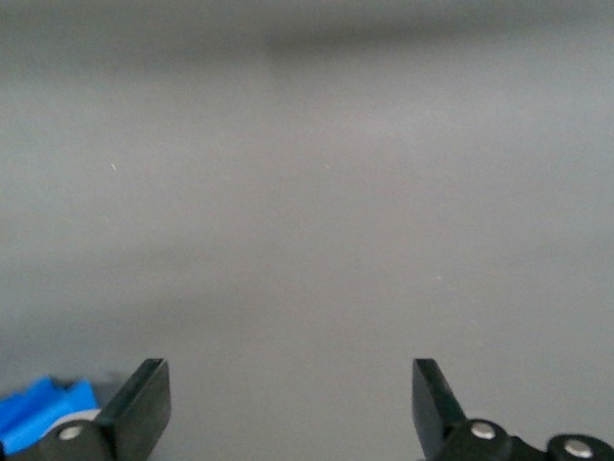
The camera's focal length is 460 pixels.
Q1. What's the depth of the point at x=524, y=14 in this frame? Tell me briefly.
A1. Depth: 564 mm.

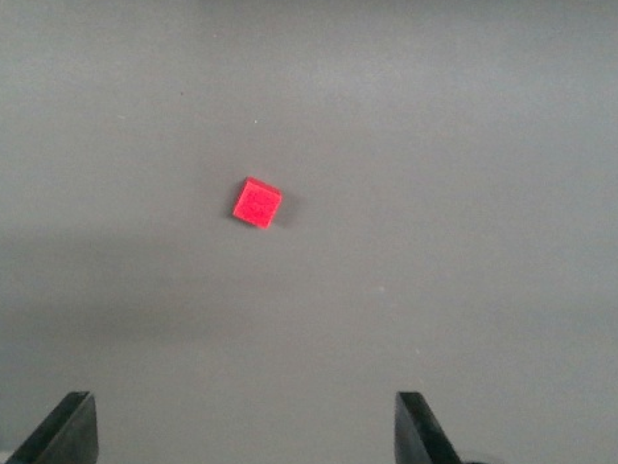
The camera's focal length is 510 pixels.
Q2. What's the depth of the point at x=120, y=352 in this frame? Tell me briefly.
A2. Depth: 537 mm.

